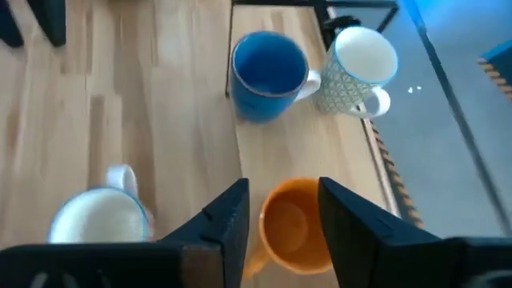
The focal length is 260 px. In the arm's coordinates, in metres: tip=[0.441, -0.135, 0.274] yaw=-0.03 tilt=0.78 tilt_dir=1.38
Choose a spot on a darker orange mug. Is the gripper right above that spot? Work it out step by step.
Darker orange mug: pixel (295, 222)
Spot straight below the gripper: (237, 234)
Offset right in the image: about 0.070 m
Offset up in the image: about 0.013 m
Image right, in the arm's axes = (cos(yaw), sin(yaw)) = (cos(-0.03), sin(-0.03)) = (1.000, -0.030)
Image up, in the arm's axes = (-sin(yaw), cos(yaw)) = (0.030, 1.000)
Move = offset right * image right + offset up * image up = 0.070 * (1.000, -0.030) + 0.013 * (0.030, 1.000) = (0.070, 0.011) m
Target = tip + move = (0.441, -0.135) + (0.070, 0.011) = (0.511, -0.124) m
Distance to move = sqrt(0.070^2 + 0.011^2) = 0.071 m
Lined up (within 0.02 m)? 0.071 >= 0.02, so no
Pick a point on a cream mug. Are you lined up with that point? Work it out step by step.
Cream mug: pixel (359, 67)
Spot straight below the gripper: (237, 234)
Offset right in the image: about 0.127 m
Offset up in the image: about 0.181 m
Image right, in the arm's axes = (cos(yaw), sin(yaw)) = (cos(-0.03), sin(-0.03)) = (1.000, -0.030)
Image up, in the arm's axes = (-sin(yaw), cos(yaw)) = (0.030, 1.000)
Move = offset right * image right + offset up * image up = 0.127 * (1.000, -0.030) + 0.181 * (0.030, 1.000) = (0.132, 0.177) m
Target = tip + move = (0.441, -0.135) + (0.132, 0.177) = (0.573, 0.042) m
Distance to move = sqrt(0.132^2 + 0.177^2) = 0.221 m
Lined up (within 0.02 m)? 0.221 >= 0.02, so no
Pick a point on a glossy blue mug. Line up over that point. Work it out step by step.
Glossy blue mug: pixel (268, 74)
Spot straight below the gripper: (237, 234)
Offset right in the image: about 0.023 m
Offset up in the image: about 0.188 m
Image right, in the arm's axes = (cos(yaw), sin(yaw)) = (cos(-0.03), sin(-0.03)) = (1.000, -0.030)
Image up, in the arm's axes = (-sin(yaw), cos(yaw)) = (0.030, 1.000)
Move = offset right * image right + offset up * image up = 0.023 * (1.000, -0.030) + 0.188 * (0.030, 1.000) = (0.029, 0.187) m
Target = tip + move = (0.441, -0.135) + (0.029, 0.187) = (0.470, 0.052) m
Distance to move = sqrt(0.029^2 + 0.187^2) = 0.189 m
Lined up already (within 0.02 m)? 0.189 >= 0.02, so no
